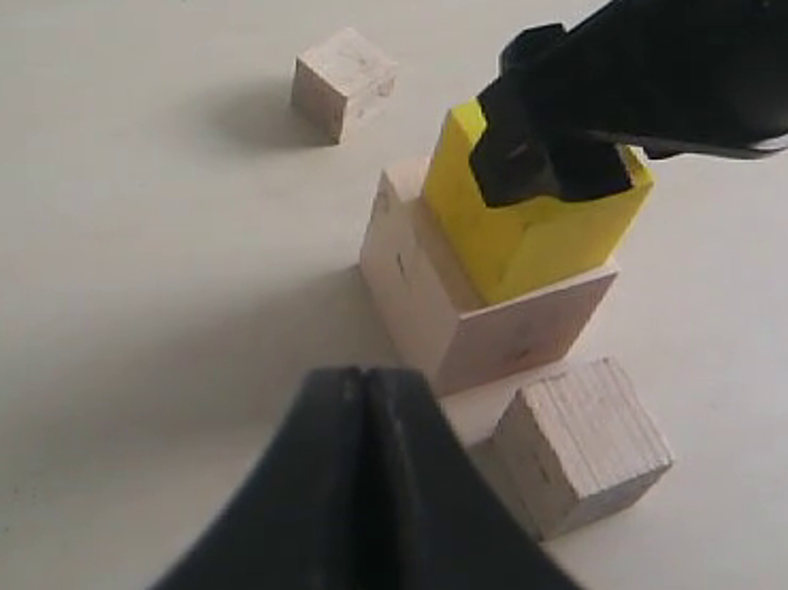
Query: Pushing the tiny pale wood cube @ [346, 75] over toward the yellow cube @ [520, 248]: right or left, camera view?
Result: Right.
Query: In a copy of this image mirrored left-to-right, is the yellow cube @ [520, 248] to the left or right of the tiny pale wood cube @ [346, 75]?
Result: Left.
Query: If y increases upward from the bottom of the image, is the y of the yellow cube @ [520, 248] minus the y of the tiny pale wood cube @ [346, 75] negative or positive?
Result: Negative.
